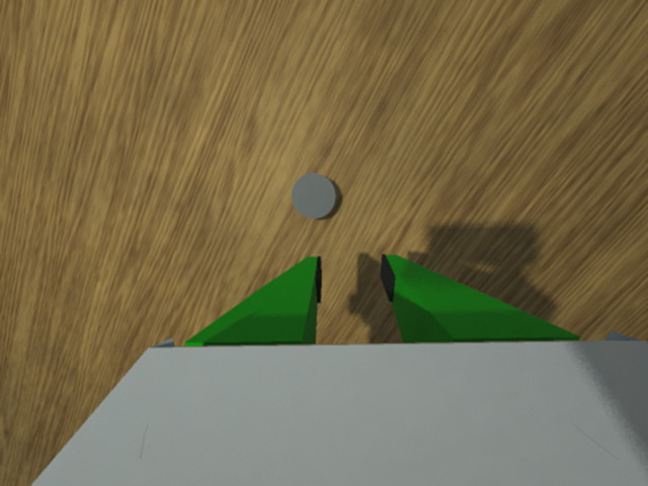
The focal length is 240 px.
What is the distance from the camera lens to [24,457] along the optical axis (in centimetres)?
33.2

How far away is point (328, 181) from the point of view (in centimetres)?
18.5

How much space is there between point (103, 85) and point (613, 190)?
41.9cm

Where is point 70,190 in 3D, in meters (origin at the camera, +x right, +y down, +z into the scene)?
(-0.248, -0.051, 0.230)

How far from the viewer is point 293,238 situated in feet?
0.70

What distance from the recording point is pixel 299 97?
7.39 inches

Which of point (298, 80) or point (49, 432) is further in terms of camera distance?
point (49, 432)

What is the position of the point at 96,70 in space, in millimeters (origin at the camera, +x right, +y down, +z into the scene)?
(-194, -148, 202)

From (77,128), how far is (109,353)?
0.786ft

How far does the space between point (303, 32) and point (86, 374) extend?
1.401 ft

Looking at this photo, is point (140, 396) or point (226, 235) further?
point (226, 235)

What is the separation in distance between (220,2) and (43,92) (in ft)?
0.60

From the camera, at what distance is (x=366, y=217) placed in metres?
0.20

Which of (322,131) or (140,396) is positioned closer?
(140,396)

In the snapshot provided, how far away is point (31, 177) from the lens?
0.23 m

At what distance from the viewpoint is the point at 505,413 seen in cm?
3.3

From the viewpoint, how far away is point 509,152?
17.9cm
